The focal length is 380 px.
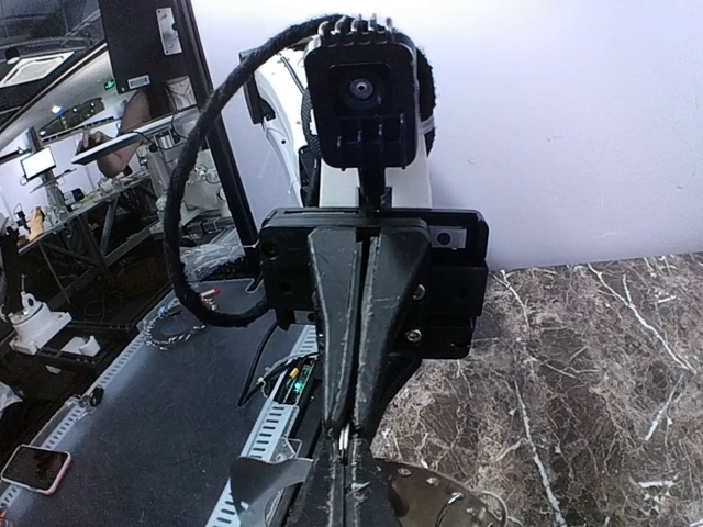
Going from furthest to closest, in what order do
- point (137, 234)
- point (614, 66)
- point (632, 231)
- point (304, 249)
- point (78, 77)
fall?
point (78, 77) > point (137, 234) > point (632, 231) > point (614, 66) > point (304, 249)

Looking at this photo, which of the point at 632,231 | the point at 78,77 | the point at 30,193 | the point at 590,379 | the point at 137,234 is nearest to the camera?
the point at 590,379

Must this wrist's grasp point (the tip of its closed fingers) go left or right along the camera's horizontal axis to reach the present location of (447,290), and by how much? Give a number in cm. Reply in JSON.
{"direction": "right", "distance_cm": 4.7}

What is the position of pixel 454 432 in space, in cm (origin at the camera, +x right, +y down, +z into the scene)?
(12.1, 17.8, 36.3)

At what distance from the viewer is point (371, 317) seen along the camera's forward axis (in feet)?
0.381

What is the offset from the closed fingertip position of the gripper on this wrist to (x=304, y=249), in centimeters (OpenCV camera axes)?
(-1.5, -5.8, 6.3)

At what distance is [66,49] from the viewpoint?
3.444 m

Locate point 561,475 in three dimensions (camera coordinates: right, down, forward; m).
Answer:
(0.210, 0.200, 0.277)

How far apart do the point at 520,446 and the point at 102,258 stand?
11.840 ft

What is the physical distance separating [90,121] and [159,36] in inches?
167.00

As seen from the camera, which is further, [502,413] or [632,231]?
[632,231]

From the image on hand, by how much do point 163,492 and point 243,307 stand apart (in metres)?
0.392

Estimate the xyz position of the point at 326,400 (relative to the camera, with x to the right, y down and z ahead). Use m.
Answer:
(-0.004, 0.038, 0.100)

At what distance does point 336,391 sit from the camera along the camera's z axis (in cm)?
10.1

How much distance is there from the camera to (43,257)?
2456 millimetres

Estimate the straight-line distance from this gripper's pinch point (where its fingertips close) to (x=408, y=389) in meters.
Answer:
0.365

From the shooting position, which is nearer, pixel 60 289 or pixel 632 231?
pixel 632 231

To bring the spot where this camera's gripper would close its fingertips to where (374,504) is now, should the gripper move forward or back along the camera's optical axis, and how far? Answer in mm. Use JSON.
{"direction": "back", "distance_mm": 31}

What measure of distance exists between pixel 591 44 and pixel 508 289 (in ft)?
1.421

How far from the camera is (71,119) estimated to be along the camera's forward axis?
3811mm

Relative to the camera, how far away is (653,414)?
28.8 cm

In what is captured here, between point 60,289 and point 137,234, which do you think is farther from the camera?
point 137,234

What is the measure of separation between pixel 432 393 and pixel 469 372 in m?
0.056

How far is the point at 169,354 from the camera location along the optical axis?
60.8cm

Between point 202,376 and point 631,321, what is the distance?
0.638 metres

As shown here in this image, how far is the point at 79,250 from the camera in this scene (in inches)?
116.37

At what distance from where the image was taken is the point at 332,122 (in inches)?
4.88
